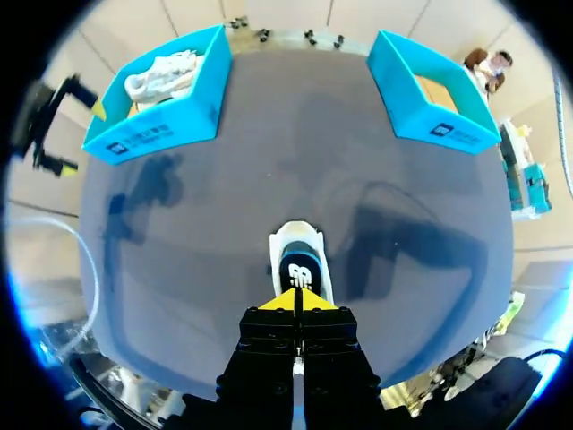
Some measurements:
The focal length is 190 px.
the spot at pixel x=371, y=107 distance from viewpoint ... 38 cm
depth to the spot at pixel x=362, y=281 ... 34 cm
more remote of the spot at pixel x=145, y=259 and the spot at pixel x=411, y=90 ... The spot at pixel x=145, y=259
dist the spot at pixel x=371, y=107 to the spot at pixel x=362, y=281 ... 40 cm
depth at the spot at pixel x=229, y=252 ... 33 cm
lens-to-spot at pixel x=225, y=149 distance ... 35 cm
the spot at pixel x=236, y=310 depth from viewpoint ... 32 cm
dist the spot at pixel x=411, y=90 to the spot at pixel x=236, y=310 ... 56 cm
